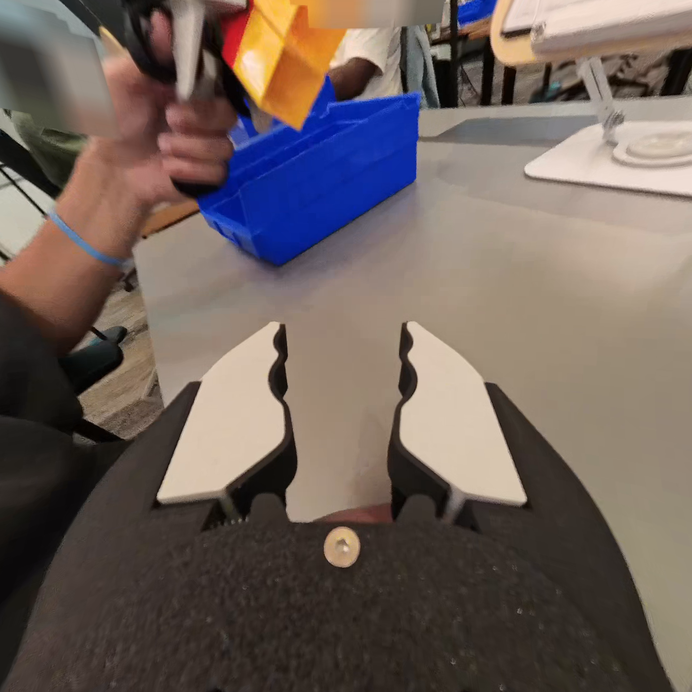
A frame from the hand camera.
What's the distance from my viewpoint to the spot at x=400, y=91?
116.9 cm.
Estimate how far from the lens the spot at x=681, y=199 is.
26.5 cm.
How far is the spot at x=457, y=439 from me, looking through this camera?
7.3 cm.
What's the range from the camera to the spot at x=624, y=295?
21.3 cm.
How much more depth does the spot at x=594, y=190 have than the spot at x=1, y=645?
15.0 cm.
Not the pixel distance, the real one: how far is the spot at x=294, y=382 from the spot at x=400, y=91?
142.9 cm.
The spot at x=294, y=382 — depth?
24.1 cm.
